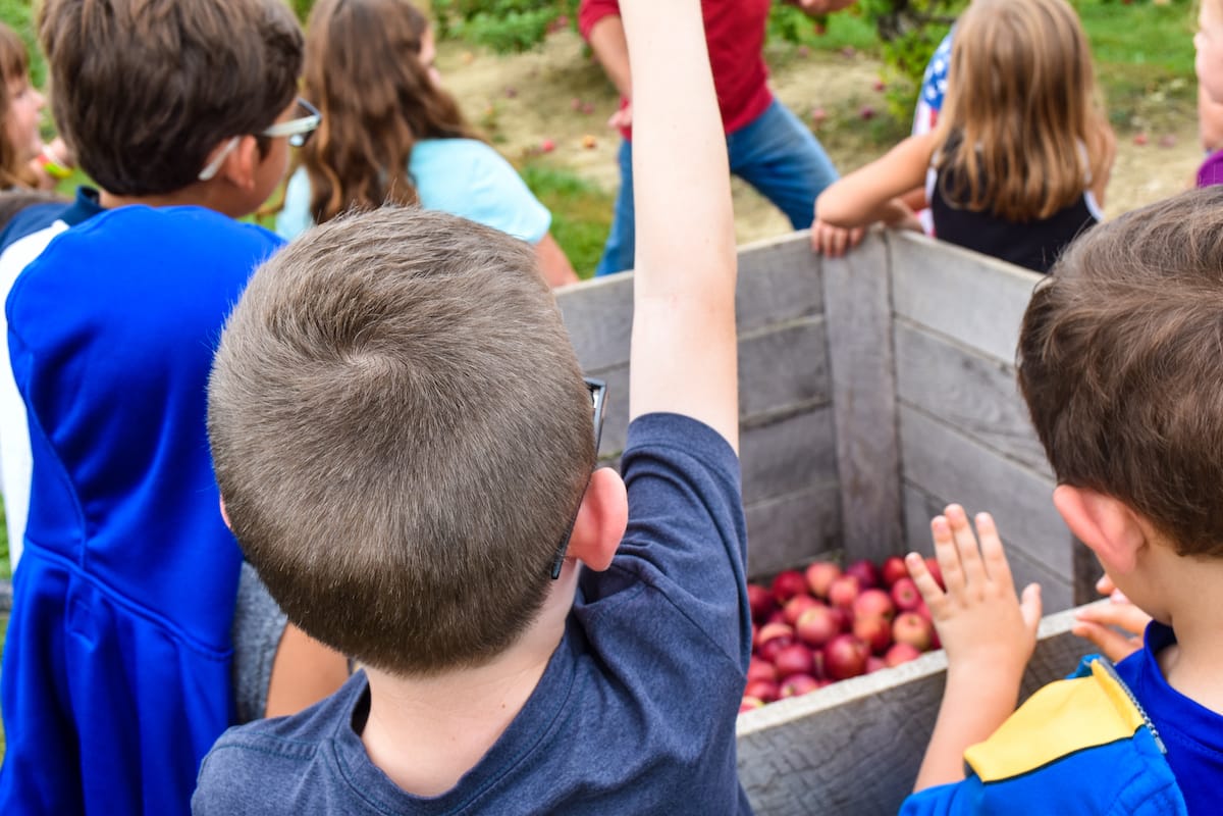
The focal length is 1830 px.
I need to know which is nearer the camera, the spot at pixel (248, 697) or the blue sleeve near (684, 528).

the blue sleeve near (684, 528)

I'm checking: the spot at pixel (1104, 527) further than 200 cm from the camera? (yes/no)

no

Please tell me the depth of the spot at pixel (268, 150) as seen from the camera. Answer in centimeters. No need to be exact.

111 cm

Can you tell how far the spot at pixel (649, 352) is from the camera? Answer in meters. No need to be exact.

0.90 m

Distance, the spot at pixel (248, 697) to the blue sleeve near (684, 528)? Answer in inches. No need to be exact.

11 in

